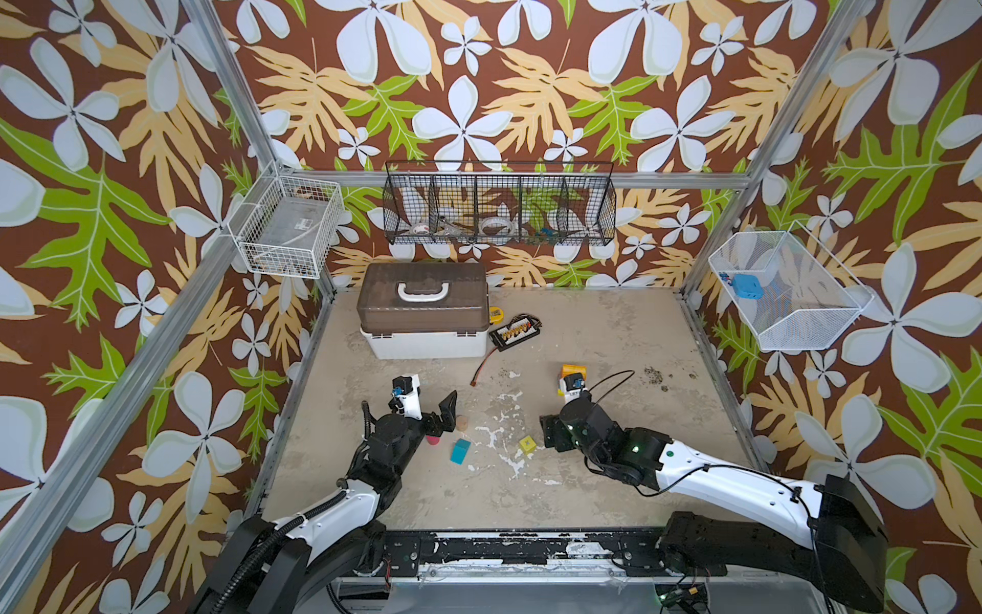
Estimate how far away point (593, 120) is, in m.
0.85
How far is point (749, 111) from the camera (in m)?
0.84
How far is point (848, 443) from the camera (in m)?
0.70
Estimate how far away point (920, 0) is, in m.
0.59
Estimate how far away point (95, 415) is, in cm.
50.7
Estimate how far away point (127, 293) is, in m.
0.56
